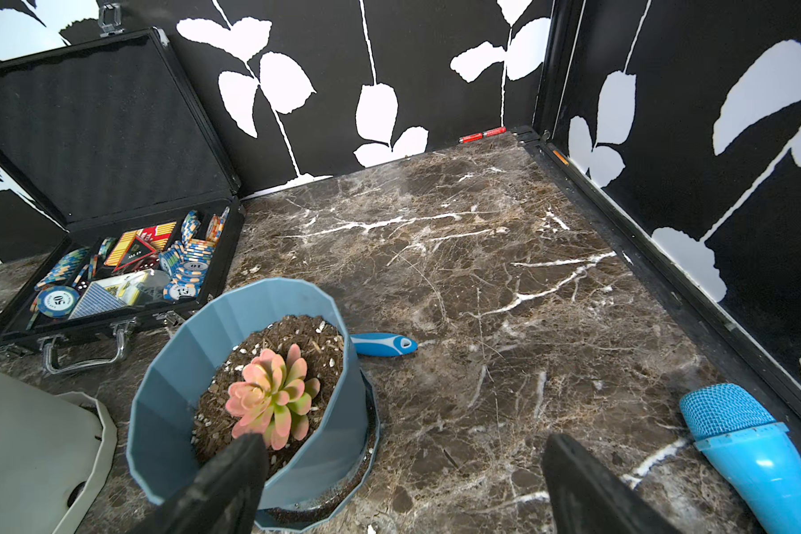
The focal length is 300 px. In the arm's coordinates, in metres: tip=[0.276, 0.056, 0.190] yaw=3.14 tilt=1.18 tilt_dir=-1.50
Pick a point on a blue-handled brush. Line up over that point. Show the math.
Blue-handled brush: pixel (383, 343)
Going straight down, the gripper lands at: (444, 508)
Error right in the image ≈ -0.050 m
Error up in the image ≈ 0.128 m
Image right, in the arm's axes = (cos(yaw), sin(yaw)) = (cos(3.14), sin(3.14)) = (-1.000, 0.002)
Image up, in the arm's axes = (-sin(yaw), cos(yaw)) = (-0.002, -1.000)
Move = error right × image right + error up × image up = -0.050 × (-1.000, 0.002) + 0.128 × (-0.002, -1.000) = (0.050, -0.128) m
New position = tip + move = (0.276, 0.056) + (0.050, -0.128) = (0.326, -0.072) m
Distance to move = √(0.050² + (-0.128)²) = 0.137 m
Lined up to begin with (within 0.02 m)? 0.137 ≥ 0.02, so no
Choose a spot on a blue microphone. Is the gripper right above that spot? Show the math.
Blue microphone: pixel (754, 452)
Going straight down, the gripper lands at: (444, 508)
Error right in the image ≈ 0.201 m
Error up in the image ≈ 0.022 m
Image right, in the arm's axes = (cos(yaw), sin(yaw)) = (cos(3.14), sin(3.14)) = (-1.000, 0.002)
Image up, in the arm's axes = (-sin(yaw), cos(yaw)) = (-0.002, -1.000)
Move = error right × image right + error up × image up = 0.201 × (-1.000, 0.002) + 0.022 × (-0.002, -1.000) = (-0.201, -0.022) m
New position = tip + move = (0.276, 0.056) + (-0.201, -0.022) = (0.075, 0.034) m
Distance to move = √((-0.201)² + (-0.022)²) = 0.202 m
Lined up (within 0.02 m)? 0.202 ≥ 0.02, so no
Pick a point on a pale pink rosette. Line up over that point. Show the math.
Pale pink rosette: pixel (269, 397)
Going straight down, the gripper lands at: (444, 508)
Error right in the image ≈ -0.102 m
Error up in the image ≈ 0.048 m
Image right, in the arm's axes = (cos(yaw), sin(yaw)) = (cos(3.14), sin(3.14)) = (-1.000, 0.002)
Image up, in the arm's axes = (-sin(yaw), cos(yaw)) = (-0.002, -1.000)
Move = error right × image right + error up × image up = -0.102 × (-1.000, 0.002) + 0.048 × (-0.002, -1.000) = (0.102, -0.048) m
New position = tip + move = (0.276, 0.056) + (0.102, -0.048) = (0.378, 0.008) m
Distance to move = √(0.102² + (-0.048)²) = 0.113 m
Lined up to begin with (within 0.02 m)? 0.113 ≥ 0.02, so no
